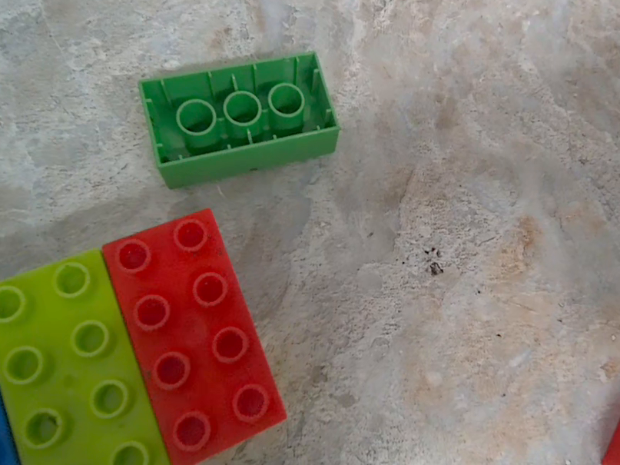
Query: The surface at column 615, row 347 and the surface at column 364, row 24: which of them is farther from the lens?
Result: The surface at column 364, row 24
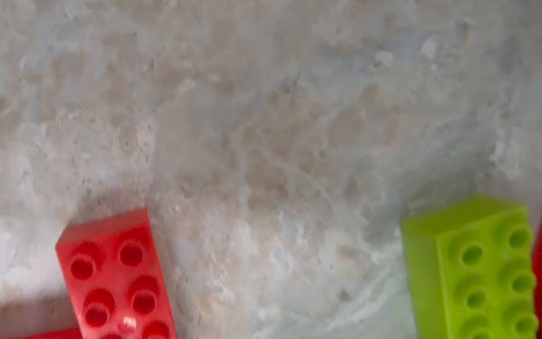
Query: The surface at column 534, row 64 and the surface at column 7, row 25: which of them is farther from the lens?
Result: The surface at column 534, row 64
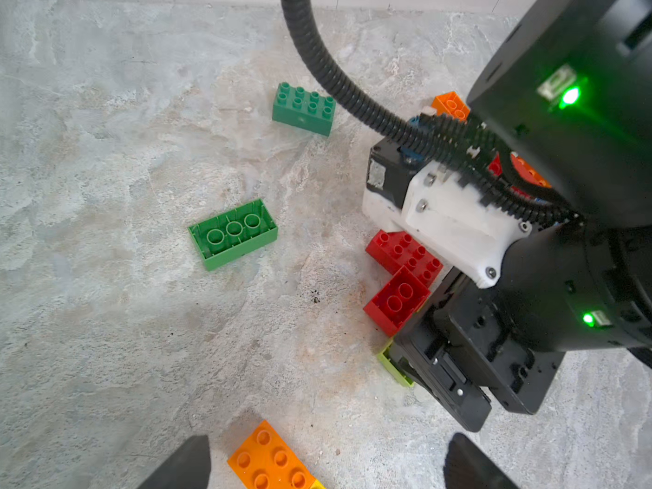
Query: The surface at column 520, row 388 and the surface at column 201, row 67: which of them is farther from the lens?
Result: The surface at column 201, row 67
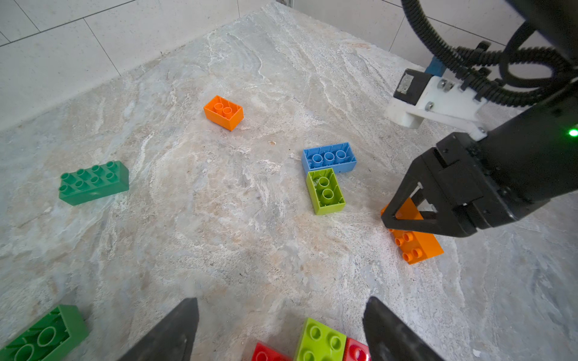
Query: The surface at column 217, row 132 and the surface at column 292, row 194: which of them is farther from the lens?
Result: The surface at column 217, row 132
